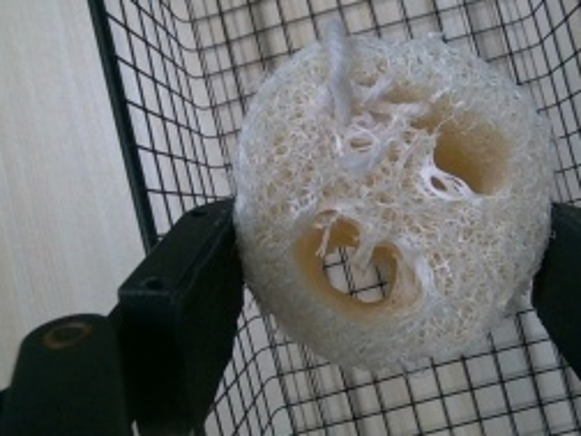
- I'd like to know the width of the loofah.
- My estimate is 5.4cm.
